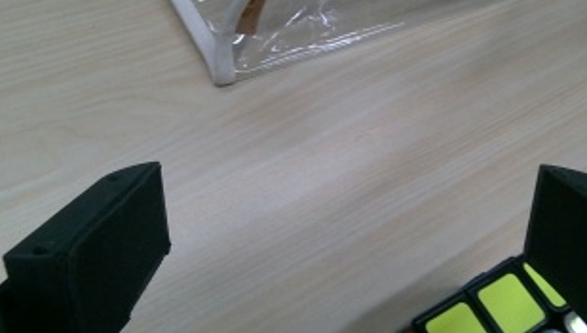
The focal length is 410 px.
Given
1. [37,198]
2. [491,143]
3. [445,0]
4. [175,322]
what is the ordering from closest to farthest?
1. [175,322]
2. [37,198]
3. [491,143]
4. [445,0]

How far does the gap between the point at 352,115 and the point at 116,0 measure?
0.535 ft

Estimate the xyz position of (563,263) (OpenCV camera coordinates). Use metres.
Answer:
(0.054, 0.019, 0.079)

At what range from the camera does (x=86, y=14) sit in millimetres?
247

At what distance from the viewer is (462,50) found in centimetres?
25.5

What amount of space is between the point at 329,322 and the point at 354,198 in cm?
5.7

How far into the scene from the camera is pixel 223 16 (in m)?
0.251

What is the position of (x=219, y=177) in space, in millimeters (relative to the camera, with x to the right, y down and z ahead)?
(-34, 5, 194)

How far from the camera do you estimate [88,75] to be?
222 mm

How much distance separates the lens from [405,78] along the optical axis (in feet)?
0.778

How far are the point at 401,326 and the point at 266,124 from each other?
0.114 m

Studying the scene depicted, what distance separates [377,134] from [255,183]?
0.069 meters

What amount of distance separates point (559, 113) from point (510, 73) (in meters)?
0.037

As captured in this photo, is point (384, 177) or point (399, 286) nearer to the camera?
point (399, 286)

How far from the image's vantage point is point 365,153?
0.207 meters

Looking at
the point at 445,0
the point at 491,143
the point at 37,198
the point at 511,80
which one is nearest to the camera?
the point at 37,198

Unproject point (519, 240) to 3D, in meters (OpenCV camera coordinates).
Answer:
(0.105, 0.034, 0.187)

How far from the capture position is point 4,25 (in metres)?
0.238

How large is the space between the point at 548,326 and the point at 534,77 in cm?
18.6

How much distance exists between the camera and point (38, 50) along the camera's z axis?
0.752ft

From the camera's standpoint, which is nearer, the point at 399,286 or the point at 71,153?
the point at 399,286

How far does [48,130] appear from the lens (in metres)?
0.202
